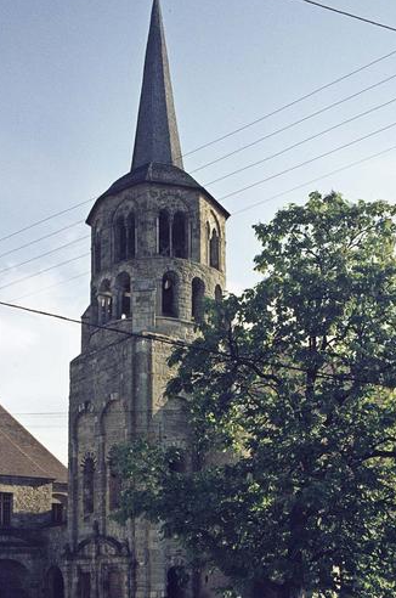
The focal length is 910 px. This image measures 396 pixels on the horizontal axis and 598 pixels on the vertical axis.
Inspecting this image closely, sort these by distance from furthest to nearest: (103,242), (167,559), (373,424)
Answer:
(103,242), (167,559), (373,424)

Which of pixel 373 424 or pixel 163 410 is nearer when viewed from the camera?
pixel 373 424

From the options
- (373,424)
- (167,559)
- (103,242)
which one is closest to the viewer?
(373,424)

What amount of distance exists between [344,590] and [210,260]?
79.4 feet

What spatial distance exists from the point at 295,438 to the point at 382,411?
2677 millimetres

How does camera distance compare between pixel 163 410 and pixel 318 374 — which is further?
pixel 163 410

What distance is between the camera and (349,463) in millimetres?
25432

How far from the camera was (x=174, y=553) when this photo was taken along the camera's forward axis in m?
39.7

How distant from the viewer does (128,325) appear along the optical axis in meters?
43.7

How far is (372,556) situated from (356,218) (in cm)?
1005

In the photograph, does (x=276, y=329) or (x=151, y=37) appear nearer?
(x=276, y=329)

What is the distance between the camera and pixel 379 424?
25308 millimetres

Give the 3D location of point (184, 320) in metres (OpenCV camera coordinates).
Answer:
(-0.68, 1.03, 44.01)

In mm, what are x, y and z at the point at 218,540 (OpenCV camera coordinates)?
(577, 6949, 26044)

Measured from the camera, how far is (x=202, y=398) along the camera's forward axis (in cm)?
2779

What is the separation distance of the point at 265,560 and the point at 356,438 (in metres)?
4.29

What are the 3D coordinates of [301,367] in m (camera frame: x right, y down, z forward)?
(3.04, 2.01, 26.46)

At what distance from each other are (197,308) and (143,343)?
471 centimetres

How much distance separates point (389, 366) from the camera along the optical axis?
2564 cm

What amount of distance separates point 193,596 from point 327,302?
19.3 meters

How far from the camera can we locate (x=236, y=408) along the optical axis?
2835 cm

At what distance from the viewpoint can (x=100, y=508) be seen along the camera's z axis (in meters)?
42.3

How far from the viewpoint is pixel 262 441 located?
1082 inches
